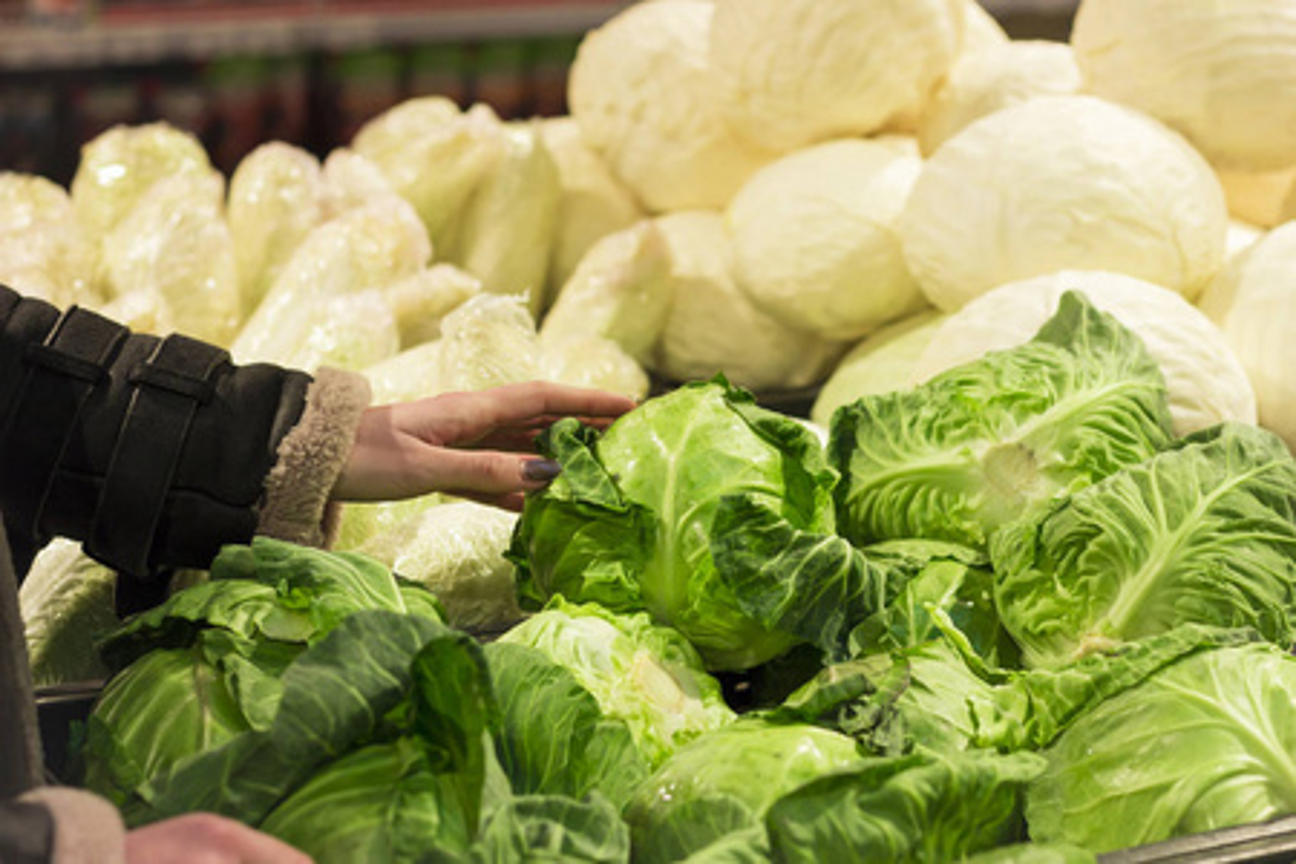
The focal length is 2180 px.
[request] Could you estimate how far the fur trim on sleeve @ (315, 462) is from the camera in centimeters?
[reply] 123
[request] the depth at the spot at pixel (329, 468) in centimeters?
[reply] 124
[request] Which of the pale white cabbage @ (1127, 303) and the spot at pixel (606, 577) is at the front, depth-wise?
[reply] spot at pixel (606, 577)
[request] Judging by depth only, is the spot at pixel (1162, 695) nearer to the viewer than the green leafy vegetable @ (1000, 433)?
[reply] Yes
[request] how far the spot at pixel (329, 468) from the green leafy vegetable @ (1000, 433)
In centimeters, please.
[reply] 38
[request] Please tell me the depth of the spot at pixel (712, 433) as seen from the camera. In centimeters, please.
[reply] 121
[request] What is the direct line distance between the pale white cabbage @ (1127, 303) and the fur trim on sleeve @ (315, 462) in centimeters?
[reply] 53
